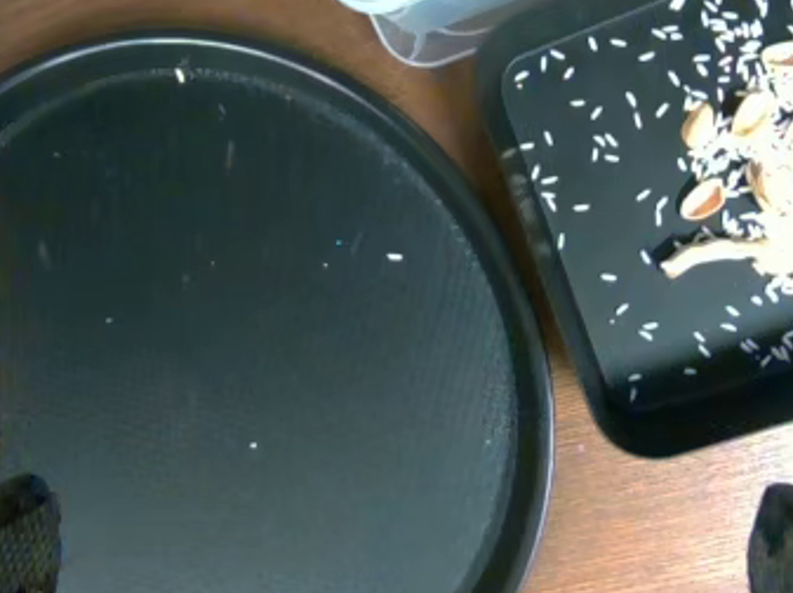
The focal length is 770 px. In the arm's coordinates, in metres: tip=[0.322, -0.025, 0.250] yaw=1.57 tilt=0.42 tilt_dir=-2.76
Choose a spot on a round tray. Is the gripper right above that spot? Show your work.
Round tray: at (269, 368)
Spot straight below the gripper: (496, 298)
Gap right in the image ≈ -0.108 m
Gap up in the image ≈ -0.038 m
Image right, in the arm's axes = (cos(yaw), sin(yaw)) = (cos(1.57), sin(1.57)) = (0.001, 1.000)
Image up, in the arm's axes = (-sin(yaw), cos(yaw)) = (-1.000, 0.001)
Move = gap right * image right + gap up * image up = -0.108 * (0.001, 1.000) + (-0.038) * (-1.000, 0.001) = (0.038, -0.108) m
Target = tip + move = (0.322, -0.025) + (0.038, -0.108) = (0.360, -0.133) m
Length of the move = sqrt(0.038^2 + (-0.108)^2) = 0.114 m
Lined up (within 0.02 m)? 0.114 >= 0.02, so no
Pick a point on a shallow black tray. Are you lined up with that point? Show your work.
Shallow black tray: at (676, 398)
Spot straight below the gripper: (496, 298)
Gap right in the image ≈ 0.080 m
Gap up in the image ≈ -0.043 m
Image right, in the arm's axes = (cos(yaw), sin(yaw)) = (cos(1.57), sin(1.57)) = (0.001, 1.000)
Image up, in the arm's axes = (-sin(yaw), cos(yaw)) = (-1.000, 0.001)
Move = gap right * image right + gap up * image up = 0.080 * (0.001, 1.000) + (-0.043) * (-1.000, 0.001) = (0.043, 0.080) m
Target = tip + move = (0.322, -0.025) + (0.043, 0.080) = (0.365, 0.055) m
Length of the move = sqrt(0.043^2 + 0.080^2) = 0.091 m
Lined up (within 0.02 m)? 0.091 >= 0.02, so no
